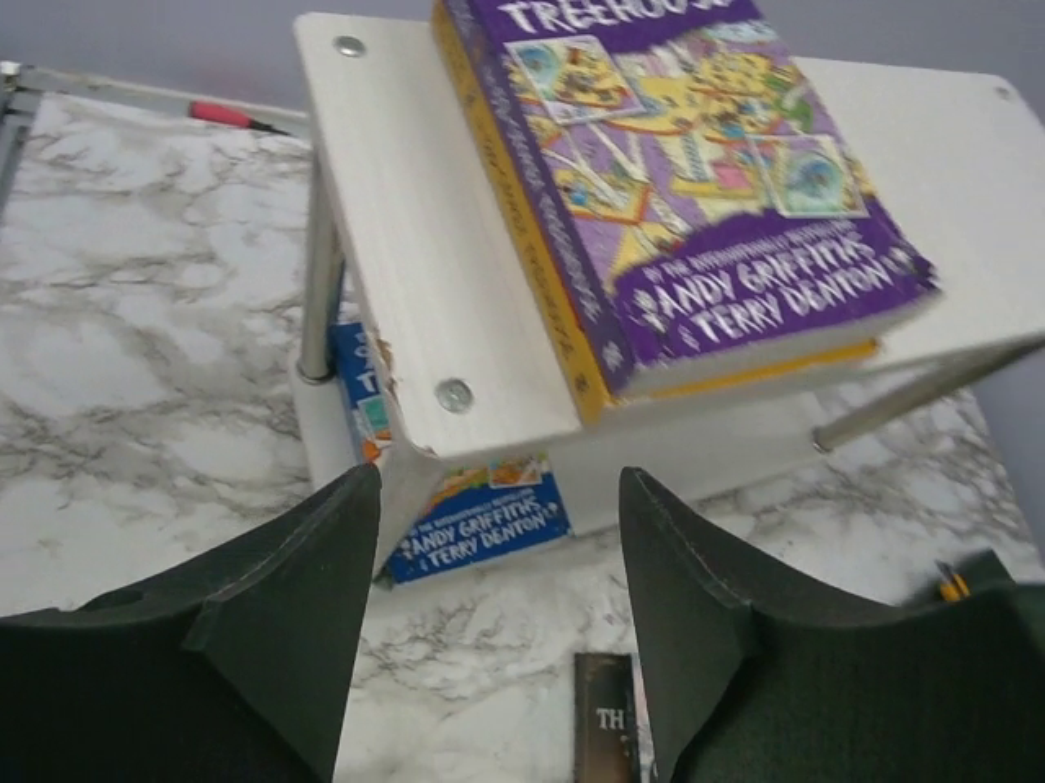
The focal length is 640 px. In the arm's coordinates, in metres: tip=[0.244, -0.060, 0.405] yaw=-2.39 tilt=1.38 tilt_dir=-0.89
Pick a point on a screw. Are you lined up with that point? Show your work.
Screw: at (454, 395)
Spot straight below the gripper: (341, 660)
Gap right in the image ≈ -0.002 m
Gap up in the image ≈ 0.044 m
Image right, in the arm's axes = (cos(yaw), sin(yaw)) = (cos(-2.39), sin(-2.39)) = (-0.731, -0.683)
Image up, in the arm's axes = (-sin(yaw), cos(yaw)) = (0.683, -0.731)
Move = gap right × image right + gap up × image up = -0.002 × (-0.731, -0.683) + 0.044 × (0.683, -0.731) = (0.032, -0.031) m
Goal = tip + move = (0.244, -0.060) + (0.032, -0.031) = (0.276, -0.091) m
Length of the move = √(0.032² + (-0.031)²) = 0.045 m
Lined up (within 0.02 m)? 0.045 ≥ 0.02, so no
